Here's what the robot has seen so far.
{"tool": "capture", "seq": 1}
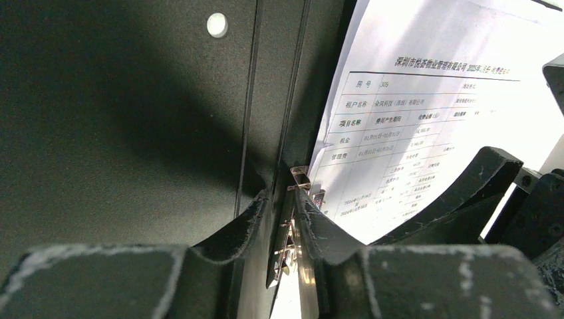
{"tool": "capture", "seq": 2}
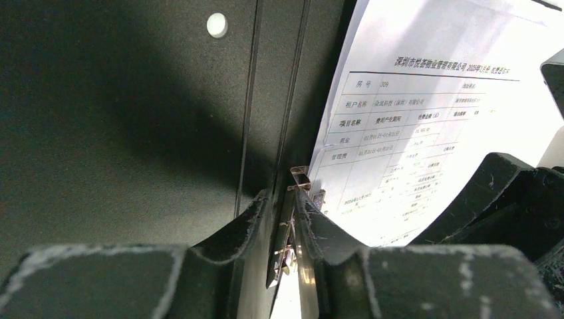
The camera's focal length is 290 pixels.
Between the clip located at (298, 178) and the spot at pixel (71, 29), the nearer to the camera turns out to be the spot at pixel (71, 29).
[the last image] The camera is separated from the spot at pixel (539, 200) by 128 mm.
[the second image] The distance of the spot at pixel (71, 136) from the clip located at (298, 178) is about 99 mm.
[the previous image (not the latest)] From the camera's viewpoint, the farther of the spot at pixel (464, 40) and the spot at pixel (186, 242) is the spot at pixel (464, 40).
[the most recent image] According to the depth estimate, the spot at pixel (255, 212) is 109 mm from the camera.
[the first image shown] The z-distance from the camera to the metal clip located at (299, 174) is 153 mm.
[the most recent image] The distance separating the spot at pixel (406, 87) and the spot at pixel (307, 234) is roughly 117 mm.
